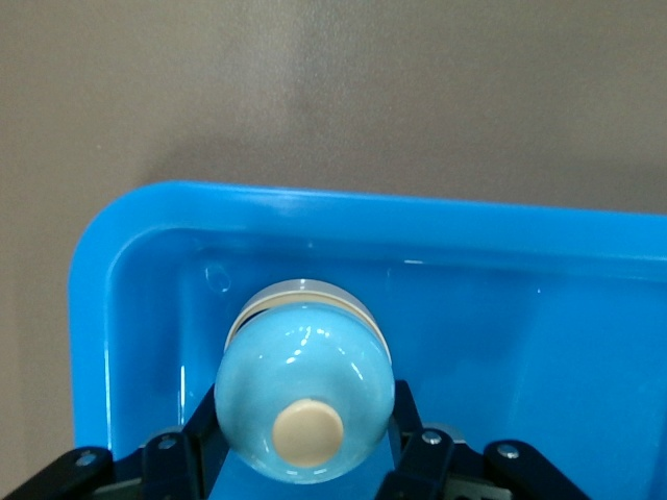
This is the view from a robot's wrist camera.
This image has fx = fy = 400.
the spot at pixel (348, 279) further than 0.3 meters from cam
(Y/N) N
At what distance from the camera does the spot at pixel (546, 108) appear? 14.2 centimeters
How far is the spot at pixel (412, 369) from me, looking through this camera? 15.6 centimeters
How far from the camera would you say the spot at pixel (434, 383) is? 15.7 centimeters
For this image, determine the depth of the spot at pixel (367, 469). 16.5 centimeters
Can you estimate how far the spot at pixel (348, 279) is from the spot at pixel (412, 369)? 4.4 centimeters
